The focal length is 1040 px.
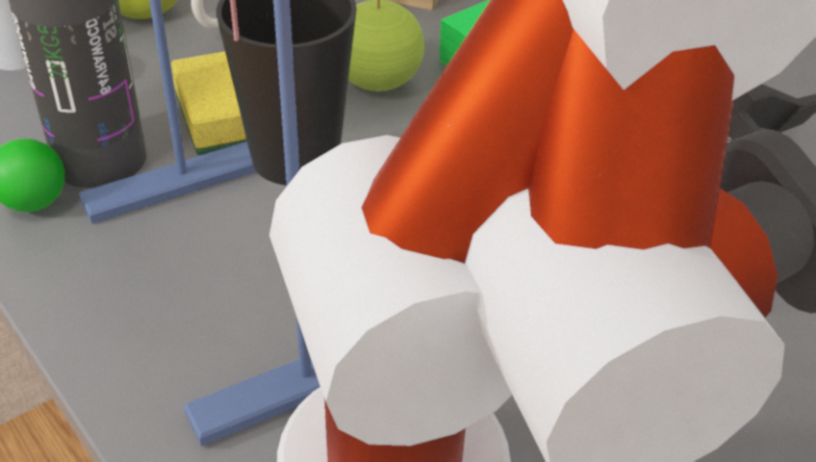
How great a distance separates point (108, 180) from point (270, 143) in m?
0.253

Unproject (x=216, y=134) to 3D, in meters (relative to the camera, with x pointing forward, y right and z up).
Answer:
(0.863, -0.159, 0.080)

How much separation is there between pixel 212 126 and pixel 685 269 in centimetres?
53.5

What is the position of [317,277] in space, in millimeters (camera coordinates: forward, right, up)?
(488, -43, -22)

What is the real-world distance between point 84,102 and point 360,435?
409 mm

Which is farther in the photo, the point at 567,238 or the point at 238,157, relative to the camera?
the point at 238,157

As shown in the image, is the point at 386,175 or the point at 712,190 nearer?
the point at 712,190

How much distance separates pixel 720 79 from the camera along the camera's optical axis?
409 millimetres

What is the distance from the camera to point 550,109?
16.73 inches

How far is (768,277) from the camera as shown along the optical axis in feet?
1.520

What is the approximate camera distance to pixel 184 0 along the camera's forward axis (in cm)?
105.1

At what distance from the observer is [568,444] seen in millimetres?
413

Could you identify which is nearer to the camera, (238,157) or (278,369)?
(278,369)

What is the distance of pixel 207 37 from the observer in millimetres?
1003

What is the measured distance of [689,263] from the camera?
16.12 inches

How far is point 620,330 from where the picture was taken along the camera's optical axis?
0.389 metres

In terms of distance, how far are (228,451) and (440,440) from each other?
6.57 inches

